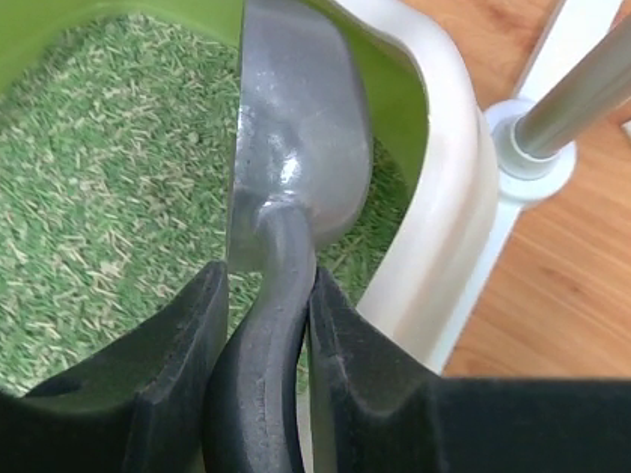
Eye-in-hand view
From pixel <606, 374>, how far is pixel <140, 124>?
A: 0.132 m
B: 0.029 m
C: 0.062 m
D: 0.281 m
D
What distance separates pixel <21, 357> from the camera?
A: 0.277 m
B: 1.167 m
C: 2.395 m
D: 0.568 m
A
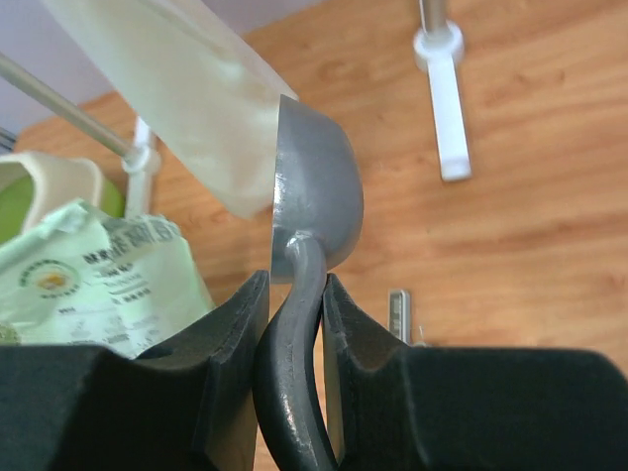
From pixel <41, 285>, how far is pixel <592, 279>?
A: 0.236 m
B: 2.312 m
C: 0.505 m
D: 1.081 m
C
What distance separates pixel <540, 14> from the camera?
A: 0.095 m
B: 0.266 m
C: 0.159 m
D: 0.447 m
D
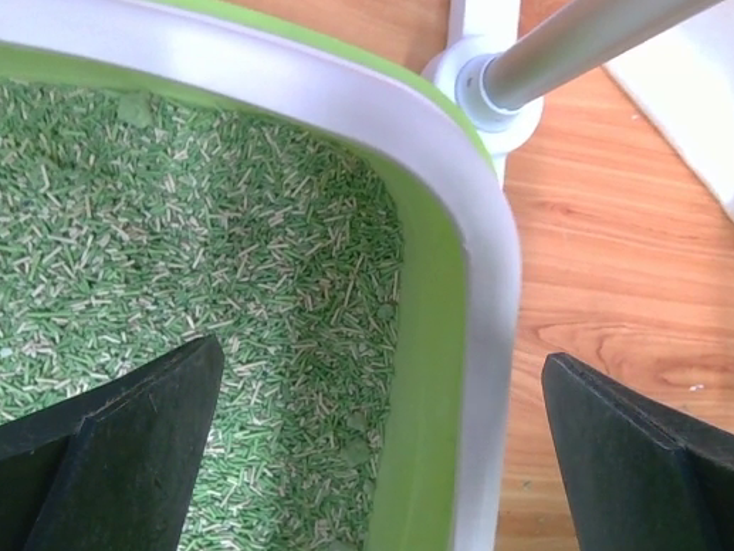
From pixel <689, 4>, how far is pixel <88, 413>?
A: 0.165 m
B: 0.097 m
A
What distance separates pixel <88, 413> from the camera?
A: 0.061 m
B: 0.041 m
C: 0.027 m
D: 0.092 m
D
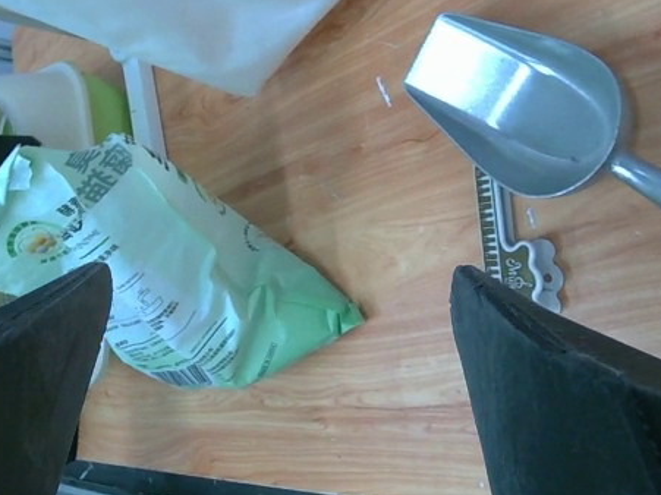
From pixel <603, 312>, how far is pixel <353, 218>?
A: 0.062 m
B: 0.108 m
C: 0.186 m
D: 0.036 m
C
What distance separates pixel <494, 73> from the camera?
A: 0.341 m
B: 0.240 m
A
